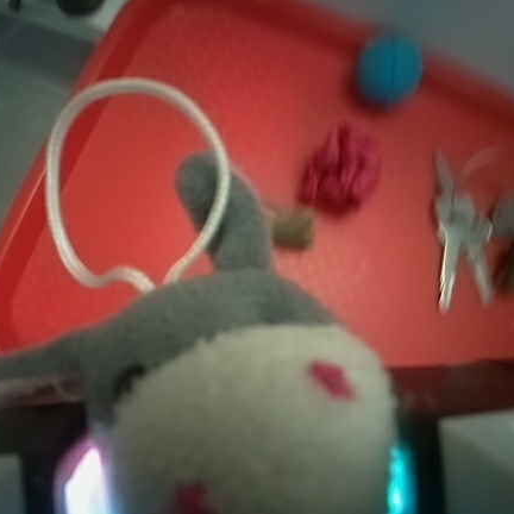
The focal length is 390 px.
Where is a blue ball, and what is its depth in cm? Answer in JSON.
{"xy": [389, 64], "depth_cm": 22.1}
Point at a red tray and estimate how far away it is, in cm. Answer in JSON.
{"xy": [268, 64], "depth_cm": 24.9}
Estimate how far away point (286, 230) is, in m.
0.23
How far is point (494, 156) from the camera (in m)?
0.25
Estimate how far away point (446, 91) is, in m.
0.24
